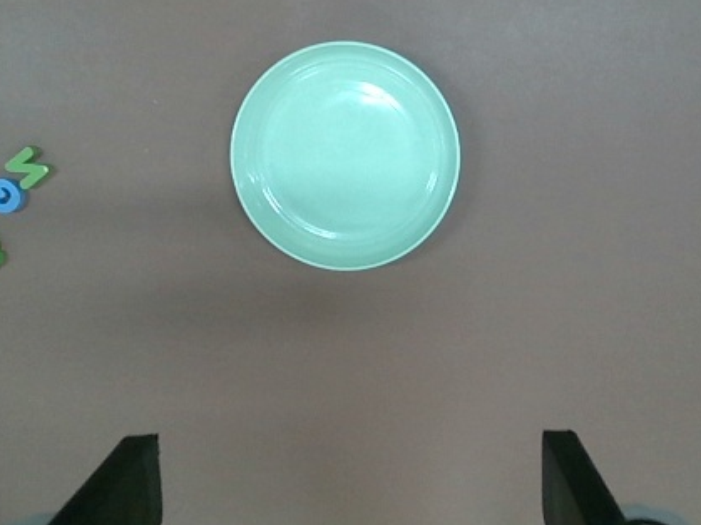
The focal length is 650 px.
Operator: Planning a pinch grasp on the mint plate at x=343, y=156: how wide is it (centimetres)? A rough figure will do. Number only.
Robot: 20
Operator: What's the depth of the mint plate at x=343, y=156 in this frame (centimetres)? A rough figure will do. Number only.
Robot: 58
